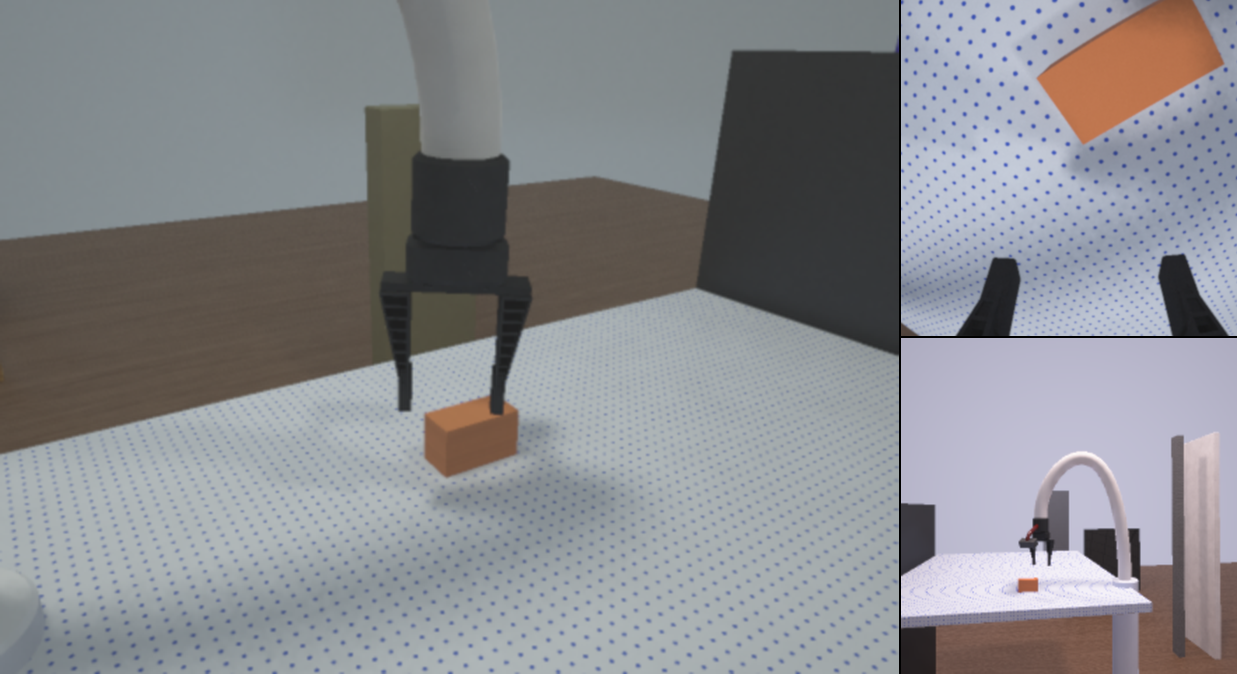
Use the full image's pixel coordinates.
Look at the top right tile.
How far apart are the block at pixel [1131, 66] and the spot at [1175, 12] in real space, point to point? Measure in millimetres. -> 26 millimetres.
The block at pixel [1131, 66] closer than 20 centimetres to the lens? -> Yes.
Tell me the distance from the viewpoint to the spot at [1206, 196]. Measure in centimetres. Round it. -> 17 centimetres.
